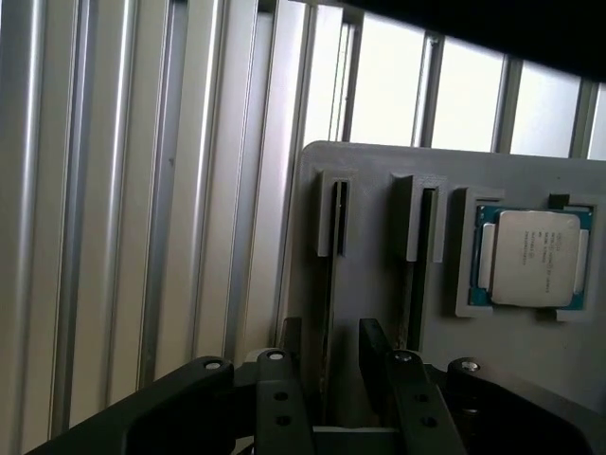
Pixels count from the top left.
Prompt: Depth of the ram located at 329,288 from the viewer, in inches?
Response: Roughly 6.4 in.

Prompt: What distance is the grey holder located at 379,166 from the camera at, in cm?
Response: 17.2 cm, roughly.

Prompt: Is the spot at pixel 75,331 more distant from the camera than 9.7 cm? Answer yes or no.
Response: Yes

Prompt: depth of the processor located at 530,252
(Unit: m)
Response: 0.162 m from the camera.

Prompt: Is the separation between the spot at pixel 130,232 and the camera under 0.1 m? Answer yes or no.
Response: No

